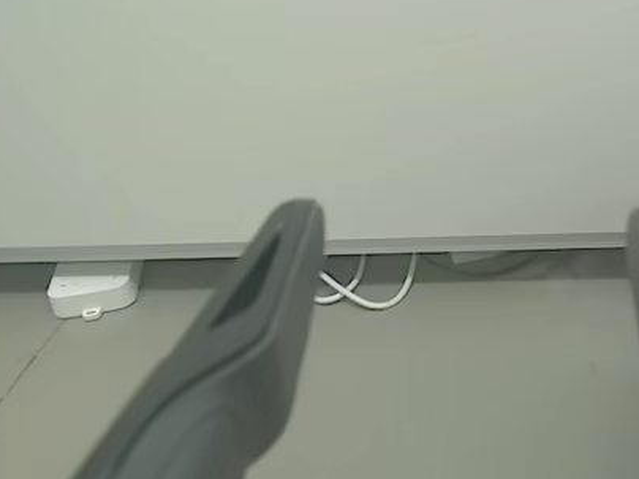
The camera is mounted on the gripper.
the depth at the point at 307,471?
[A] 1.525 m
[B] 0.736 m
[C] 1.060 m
B
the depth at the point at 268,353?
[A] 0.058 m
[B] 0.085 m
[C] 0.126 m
B
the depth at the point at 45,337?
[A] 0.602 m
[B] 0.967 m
B
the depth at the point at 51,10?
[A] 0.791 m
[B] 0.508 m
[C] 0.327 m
A
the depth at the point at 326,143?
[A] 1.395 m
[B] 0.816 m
B
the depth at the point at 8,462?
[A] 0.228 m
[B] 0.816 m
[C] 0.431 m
B
